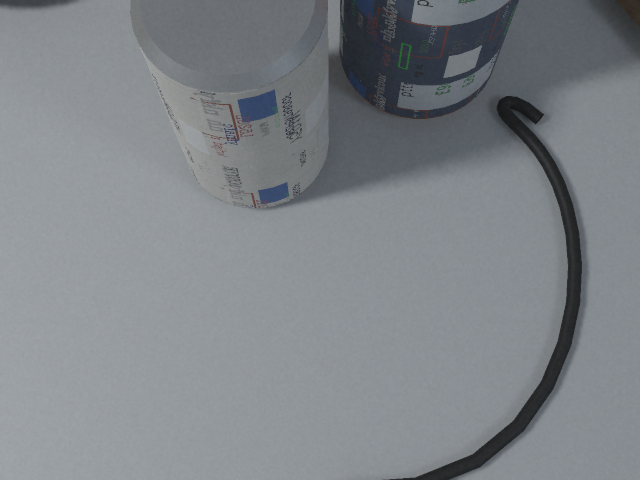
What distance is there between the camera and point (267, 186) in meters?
0.36

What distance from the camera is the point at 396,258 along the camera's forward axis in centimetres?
38.6

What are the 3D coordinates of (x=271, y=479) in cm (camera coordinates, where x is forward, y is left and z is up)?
(35.9, 2.0, -9.9)

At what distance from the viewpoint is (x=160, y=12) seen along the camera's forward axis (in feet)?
0.93

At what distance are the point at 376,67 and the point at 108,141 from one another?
0.427 ft

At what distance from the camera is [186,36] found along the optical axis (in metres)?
0.28

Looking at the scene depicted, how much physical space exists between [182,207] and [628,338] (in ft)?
0.67

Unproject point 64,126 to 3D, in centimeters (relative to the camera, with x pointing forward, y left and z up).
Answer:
(40.7, 11.9, 5.3)

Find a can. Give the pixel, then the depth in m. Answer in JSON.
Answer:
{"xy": [242, 91], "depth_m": 0.281}

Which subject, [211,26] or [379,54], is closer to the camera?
[211,26]

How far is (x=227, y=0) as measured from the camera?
0.29m

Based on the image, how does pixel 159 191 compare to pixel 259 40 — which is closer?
pixel 259 40

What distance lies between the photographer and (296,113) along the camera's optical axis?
1.029ft

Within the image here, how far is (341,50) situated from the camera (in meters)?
0.40

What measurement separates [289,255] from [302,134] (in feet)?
0.23

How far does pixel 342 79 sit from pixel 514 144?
86 millimetres

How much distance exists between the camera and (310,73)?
0.30m

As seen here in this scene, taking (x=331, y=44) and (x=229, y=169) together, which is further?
(x=331, y=44)
